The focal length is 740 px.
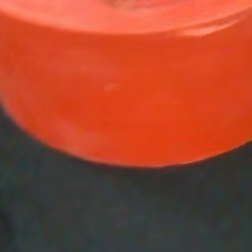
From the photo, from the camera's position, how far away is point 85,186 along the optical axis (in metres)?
0.176

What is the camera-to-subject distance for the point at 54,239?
6.67 inches

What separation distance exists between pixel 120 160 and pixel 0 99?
3.6 centimetres

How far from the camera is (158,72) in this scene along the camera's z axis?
14.6cm

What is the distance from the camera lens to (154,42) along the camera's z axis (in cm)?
13.8

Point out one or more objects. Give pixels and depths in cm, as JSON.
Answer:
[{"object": "stand", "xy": [160, 87], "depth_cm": 15.0}]

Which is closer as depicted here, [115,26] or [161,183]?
[115,26]

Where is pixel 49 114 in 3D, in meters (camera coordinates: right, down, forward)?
(-0.017, -0.003, 0.168)

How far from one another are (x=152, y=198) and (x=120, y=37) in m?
0.049

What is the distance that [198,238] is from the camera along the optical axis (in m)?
0.167

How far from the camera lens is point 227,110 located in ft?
0.532

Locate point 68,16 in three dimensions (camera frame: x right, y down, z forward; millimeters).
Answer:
(-11, -21, 140)

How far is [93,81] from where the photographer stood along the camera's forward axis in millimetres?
150

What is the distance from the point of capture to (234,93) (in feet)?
0.518

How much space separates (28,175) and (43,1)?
0.148ft
